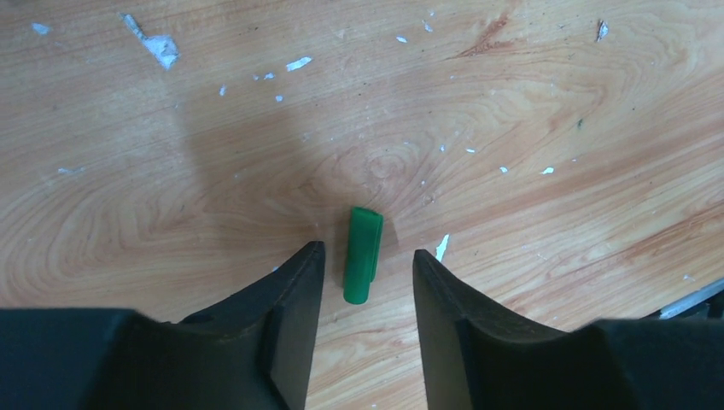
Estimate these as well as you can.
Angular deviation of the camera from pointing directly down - 28°
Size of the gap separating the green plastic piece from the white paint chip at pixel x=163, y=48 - 3.1 inches
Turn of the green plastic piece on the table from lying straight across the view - 84°
